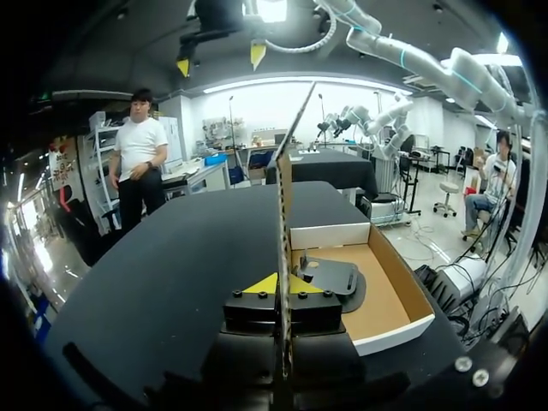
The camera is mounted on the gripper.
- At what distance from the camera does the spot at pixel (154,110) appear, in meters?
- 3.14 m.
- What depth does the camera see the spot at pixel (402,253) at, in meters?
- 1.27 m.
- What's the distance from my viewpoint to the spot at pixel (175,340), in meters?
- 0.15 m.
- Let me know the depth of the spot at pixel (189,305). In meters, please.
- 0.20 m.
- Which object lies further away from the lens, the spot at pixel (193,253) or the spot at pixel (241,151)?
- The spot at pixel (241,151).
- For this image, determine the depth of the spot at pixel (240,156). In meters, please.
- 4.21 m.
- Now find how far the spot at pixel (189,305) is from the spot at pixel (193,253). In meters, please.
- 0.14 m.
